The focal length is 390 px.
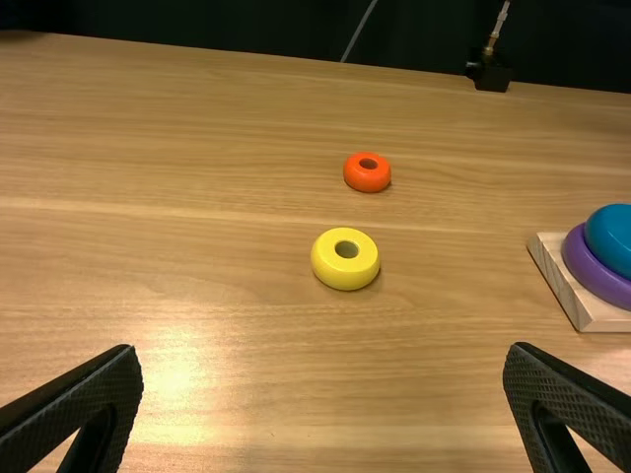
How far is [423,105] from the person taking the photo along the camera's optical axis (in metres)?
0.49

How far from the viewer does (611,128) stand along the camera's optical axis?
508 millimetres

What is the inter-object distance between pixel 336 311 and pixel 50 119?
0.34 meters

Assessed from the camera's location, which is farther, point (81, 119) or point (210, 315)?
point (81, 119)

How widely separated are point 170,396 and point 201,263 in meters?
0.09

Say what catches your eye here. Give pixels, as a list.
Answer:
- yellow ring (345, 277)

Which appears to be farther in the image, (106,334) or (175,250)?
(175,250)

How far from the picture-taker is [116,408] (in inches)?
2.81

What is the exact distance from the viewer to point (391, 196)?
0.35 m

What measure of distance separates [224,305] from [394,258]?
0.13 meters

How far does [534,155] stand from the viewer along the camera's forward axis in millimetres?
431

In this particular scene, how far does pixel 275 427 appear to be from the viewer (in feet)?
0.64

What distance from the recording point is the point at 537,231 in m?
0.34

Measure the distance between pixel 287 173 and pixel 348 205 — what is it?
0.216 feet

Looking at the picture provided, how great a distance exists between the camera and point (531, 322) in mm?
261

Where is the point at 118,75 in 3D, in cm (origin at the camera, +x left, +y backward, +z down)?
(24.1, -46.0, -19.2)

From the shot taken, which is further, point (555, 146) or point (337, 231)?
point (555, 146)

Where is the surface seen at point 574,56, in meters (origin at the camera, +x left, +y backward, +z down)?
(-0.444, -0.663, -0.310)
